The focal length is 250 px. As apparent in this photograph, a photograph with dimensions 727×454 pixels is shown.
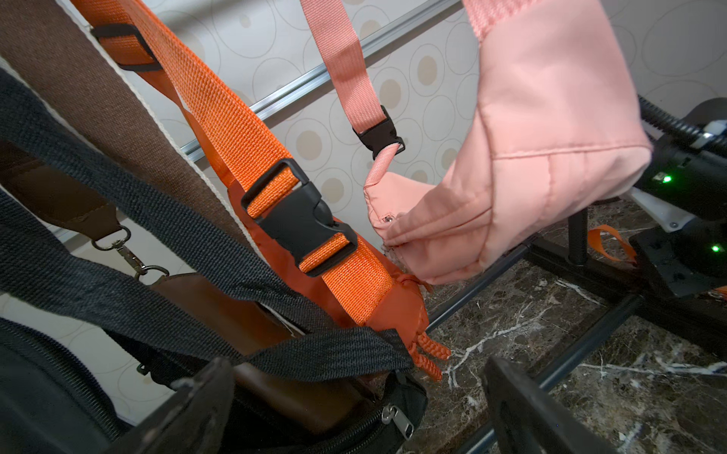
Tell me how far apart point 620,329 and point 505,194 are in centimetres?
40.1

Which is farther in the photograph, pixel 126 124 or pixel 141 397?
pixel 141 397

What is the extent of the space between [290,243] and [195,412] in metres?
0.085

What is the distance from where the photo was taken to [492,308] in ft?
1.442

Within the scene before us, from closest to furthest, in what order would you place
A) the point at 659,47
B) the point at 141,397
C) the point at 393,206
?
the point at 393,206 < the point at 659,47 < the point at 141,397

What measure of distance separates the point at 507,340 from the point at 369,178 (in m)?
0.318

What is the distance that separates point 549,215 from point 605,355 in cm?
36.2

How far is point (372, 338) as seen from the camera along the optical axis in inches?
5.71

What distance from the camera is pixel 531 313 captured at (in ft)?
1.331

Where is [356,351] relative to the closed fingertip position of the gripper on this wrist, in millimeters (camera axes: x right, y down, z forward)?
(-2, 15, 46)

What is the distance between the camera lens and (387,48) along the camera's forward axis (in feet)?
1.822

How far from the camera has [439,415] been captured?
35.7cm

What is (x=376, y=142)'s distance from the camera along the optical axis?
0.299 meters

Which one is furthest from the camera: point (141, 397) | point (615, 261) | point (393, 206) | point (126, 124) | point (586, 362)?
point (141, 397)

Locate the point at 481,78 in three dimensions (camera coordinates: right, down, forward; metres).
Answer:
(0.048, -0.055, 0.100)

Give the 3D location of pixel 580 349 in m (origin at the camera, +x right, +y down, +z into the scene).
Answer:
(0.274, 0.144, 0.315)

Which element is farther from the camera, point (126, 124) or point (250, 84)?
point (250, 84)

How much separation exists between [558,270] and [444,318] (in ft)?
0.671

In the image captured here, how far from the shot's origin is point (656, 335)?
31.9 centimetres

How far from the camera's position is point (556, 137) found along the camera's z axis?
0.310 ft

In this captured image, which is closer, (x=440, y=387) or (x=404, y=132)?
(x=440, y=387)

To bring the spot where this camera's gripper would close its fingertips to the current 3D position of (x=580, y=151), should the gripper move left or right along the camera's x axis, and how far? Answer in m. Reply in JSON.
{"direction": "right", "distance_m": 0.082}

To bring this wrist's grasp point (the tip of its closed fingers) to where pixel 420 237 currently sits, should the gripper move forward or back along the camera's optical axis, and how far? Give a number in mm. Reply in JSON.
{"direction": "forward", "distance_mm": 67}

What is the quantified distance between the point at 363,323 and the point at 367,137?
19.9 centimetres

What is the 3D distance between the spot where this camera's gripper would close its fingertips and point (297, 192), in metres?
0.084

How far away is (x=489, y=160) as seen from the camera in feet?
0.342

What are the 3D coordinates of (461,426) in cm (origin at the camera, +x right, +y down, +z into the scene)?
(13.5, 24.9, 33.6)
